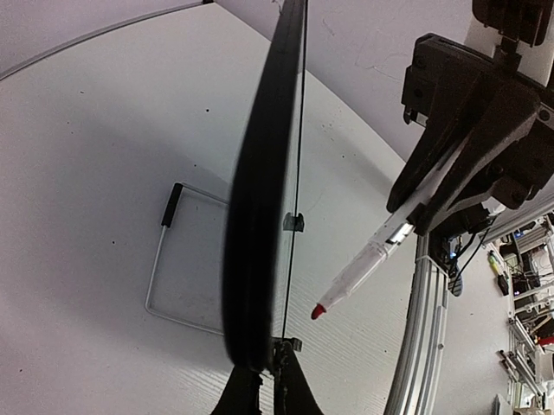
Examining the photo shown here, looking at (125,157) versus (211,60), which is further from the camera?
(211,60)

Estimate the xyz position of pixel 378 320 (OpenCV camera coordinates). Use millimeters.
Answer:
(166, 180, 404)

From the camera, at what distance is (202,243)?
32.5cm

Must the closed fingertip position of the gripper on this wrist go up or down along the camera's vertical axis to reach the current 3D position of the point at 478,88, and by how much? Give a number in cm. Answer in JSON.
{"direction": "up", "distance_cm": 10.5}

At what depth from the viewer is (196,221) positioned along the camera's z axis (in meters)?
0.334

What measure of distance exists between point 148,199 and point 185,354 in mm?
174

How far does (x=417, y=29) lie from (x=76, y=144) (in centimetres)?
67.7

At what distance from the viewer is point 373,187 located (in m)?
0.561

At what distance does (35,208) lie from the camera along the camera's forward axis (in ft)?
0.783

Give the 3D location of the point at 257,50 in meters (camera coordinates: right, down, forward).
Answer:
(-0.027, -0.336, 0.595)

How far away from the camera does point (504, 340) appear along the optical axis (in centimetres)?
59.8

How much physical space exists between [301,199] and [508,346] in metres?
0.812

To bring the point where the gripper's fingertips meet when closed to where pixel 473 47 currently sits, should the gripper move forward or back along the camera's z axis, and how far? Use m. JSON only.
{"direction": "forward", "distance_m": 0.026}

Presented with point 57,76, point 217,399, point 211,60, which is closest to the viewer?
point 217,399

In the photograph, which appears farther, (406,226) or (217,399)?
(217,399)

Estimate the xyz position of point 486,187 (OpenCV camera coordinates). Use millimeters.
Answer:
(114, -8, 126)

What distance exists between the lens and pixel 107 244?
10.56 inches

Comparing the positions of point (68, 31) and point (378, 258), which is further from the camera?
point (68, 31)

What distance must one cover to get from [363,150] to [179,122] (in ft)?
1.303

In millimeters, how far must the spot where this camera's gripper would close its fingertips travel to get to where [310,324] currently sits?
274

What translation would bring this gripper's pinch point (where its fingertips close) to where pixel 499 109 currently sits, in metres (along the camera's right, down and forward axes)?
(0.098, -0.091, 0.002)

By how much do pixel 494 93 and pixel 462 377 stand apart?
0.597 m

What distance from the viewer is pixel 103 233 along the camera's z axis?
27.0 centimetres

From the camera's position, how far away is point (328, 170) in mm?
507

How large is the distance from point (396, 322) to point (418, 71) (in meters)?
0.407

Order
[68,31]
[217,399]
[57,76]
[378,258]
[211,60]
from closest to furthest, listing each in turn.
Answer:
[378,258] < [217,399] < [57,76] < [68,31] < [211,60]

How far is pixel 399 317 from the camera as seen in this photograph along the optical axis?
16.93 inches
